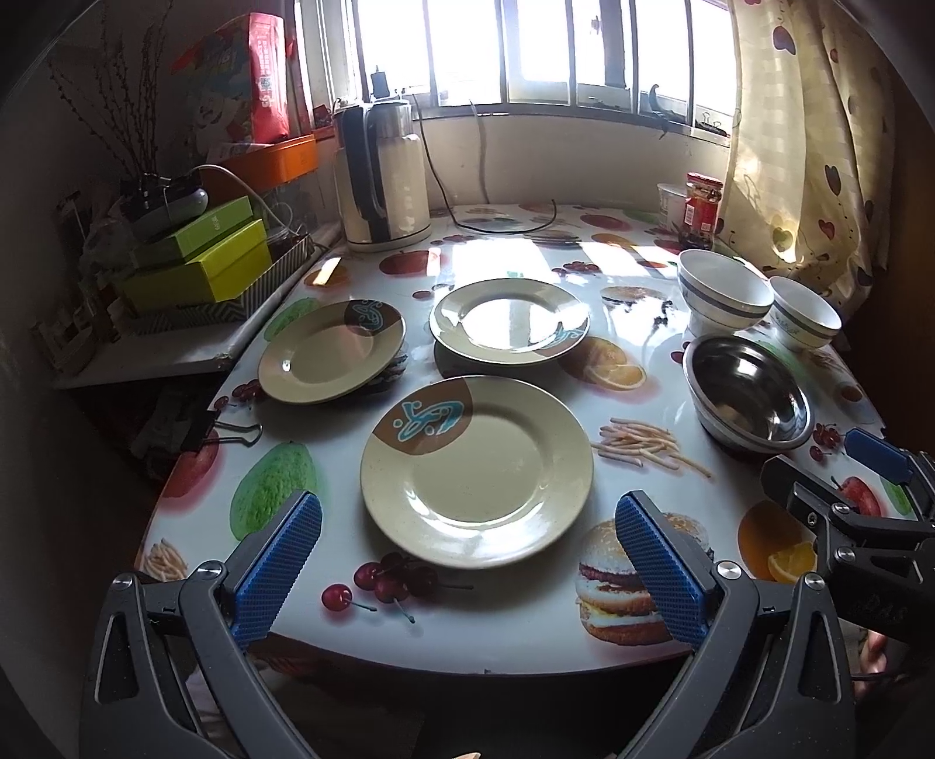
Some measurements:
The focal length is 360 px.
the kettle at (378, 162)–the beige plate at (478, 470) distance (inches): 17
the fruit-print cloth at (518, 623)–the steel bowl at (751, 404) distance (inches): 10
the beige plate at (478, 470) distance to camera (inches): 9
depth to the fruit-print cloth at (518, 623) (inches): 6
